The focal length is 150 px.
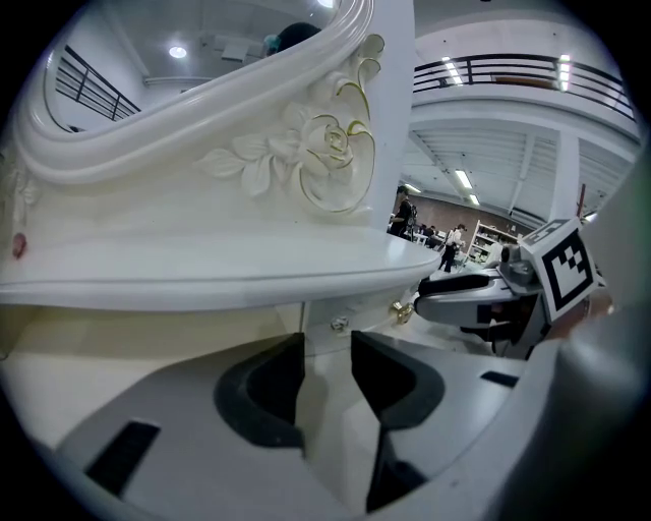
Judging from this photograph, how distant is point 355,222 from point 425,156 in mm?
3894

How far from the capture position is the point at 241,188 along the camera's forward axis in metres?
0.132

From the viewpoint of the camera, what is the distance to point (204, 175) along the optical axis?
107 mm

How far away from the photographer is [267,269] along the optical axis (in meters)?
0.064

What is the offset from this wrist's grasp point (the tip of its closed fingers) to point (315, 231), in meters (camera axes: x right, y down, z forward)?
(-0.019, -0.084, 0.042)

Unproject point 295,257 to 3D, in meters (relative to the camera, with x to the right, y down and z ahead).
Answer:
(-0.019, -0.002, 0.092)

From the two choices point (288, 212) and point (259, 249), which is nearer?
point (259, 249)

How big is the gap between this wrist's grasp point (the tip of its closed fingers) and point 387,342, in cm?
4.3

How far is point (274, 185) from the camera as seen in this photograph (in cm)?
14.7

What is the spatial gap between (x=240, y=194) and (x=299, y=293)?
128 mm

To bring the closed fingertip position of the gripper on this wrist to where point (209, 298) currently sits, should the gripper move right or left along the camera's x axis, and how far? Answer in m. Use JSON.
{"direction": "left", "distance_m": 0.051}

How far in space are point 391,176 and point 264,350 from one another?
0.358 m

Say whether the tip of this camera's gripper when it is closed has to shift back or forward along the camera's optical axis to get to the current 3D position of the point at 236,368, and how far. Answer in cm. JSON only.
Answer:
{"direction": "back", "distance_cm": 6.0}

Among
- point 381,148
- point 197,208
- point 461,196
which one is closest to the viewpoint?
point 197,208

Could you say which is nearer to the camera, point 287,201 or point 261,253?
point 261,253

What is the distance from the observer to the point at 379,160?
250 millimetres

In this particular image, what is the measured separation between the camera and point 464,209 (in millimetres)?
3187

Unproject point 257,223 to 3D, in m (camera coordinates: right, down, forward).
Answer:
(-0.071, -0.040, 0.149)

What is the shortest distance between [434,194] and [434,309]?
497.8 centimetres

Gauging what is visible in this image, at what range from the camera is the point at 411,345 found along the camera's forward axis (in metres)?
0.069

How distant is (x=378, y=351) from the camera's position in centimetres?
6.8

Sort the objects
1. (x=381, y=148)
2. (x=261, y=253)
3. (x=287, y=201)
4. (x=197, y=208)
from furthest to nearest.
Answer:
(x=381, y=148), (x=287, y=201), (x=197, y=208), (x=261, y=253)

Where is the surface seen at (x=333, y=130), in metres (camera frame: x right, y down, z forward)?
(0.007, -0.141, 0.136)

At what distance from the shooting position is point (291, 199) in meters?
0.163

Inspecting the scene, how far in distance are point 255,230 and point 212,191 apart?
0.061 m

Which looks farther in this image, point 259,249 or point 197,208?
point 197,208

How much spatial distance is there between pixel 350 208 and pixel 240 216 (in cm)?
14.3
